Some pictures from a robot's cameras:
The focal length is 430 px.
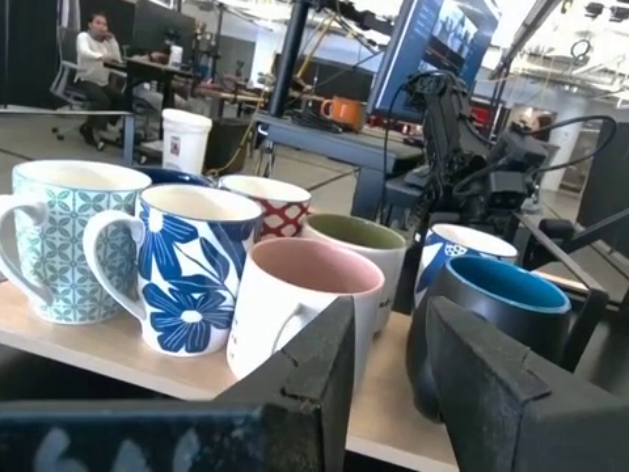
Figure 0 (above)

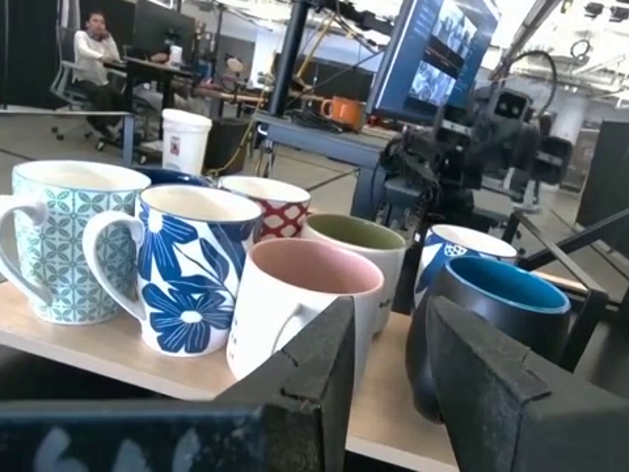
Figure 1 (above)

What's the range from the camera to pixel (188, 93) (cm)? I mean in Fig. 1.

Approximately 410.9 cm.

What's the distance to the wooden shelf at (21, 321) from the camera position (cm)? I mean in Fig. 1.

Approximately 31.3 cm.

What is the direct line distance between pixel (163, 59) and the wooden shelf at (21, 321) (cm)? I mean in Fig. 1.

Approximately 445.0 cm.

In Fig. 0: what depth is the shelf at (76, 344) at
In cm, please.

Approximately 30.0 cm.

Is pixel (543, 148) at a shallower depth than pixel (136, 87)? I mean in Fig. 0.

Yes.

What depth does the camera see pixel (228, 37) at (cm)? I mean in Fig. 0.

Approximately 445.9 cm.

